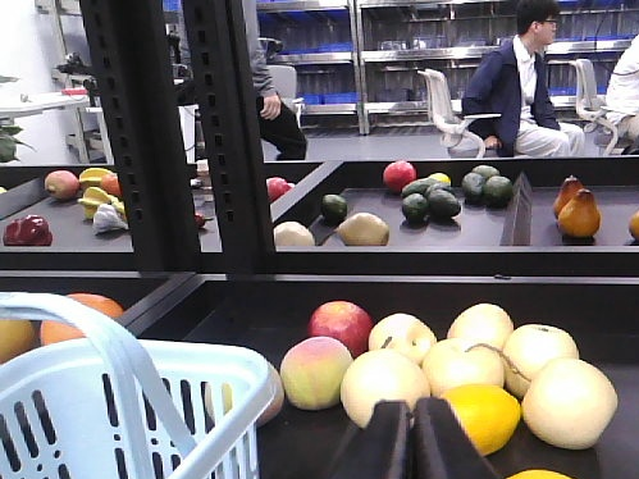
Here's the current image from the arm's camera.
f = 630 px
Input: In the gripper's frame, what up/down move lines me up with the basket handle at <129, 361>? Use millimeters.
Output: Go 68 millimeters down.
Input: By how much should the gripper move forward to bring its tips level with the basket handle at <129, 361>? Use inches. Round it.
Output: Roughly 7 inches.
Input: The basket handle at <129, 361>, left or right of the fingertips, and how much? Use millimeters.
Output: My estimate is 128 millimeters left.
